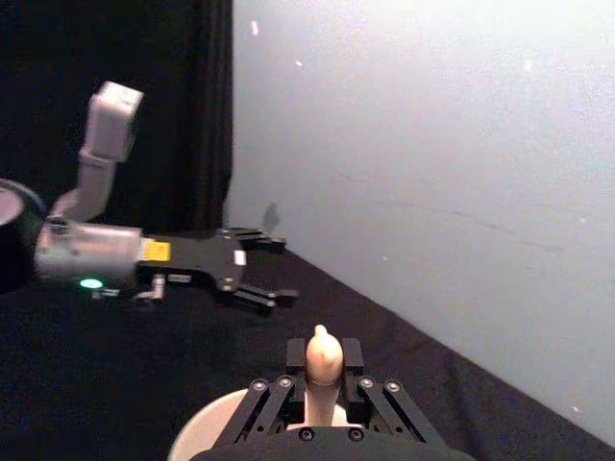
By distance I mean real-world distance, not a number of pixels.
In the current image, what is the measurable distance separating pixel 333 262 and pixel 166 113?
0.56 meters

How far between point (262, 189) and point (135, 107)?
62.6cm

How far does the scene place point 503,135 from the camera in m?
0.44

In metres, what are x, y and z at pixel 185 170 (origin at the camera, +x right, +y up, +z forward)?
(-0.309, 0.156, 0.977)

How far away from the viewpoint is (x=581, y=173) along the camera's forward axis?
38.1 centimetres

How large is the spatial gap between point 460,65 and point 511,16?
71 mm

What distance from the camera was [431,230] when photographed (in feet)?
1.74

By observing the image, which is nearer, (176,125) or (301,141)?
(301,141)

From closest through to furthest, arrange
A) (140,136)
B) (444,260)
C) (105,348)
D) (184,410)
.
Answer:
(184,410) → (105,348) → (444,260) → (140,136)

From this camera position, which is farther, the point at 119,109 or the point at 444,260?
the point at 444,260

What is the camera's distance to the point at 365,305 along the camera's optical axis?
597 millimetres

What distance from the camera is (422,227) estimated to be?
21.35 inches

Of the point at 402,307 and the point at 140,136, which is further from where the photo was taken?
the point at 140,136

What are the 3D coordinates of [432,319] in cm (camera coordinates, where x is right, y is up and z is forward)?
(18.3, -12.7, 54.1)

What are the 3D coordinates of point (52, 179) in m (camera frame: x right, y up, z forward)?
(-0.559, 0.114, 0.828)

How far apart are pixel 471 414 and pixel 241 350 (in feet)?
0.86

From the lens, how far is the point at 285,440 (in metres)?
0.10

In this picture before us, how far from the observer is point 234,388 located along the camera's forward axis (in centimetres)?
38.9

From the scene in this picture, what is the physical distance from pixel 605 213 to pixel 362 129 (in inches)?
13.83

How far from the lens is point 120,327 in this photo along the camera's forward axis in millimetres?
465

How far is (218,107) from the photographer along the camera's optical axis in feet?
3.07

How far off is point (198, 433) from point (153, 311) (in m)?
0.29

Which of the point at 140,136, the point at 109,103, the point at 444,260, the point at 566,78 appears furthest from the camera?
the point at 140,136
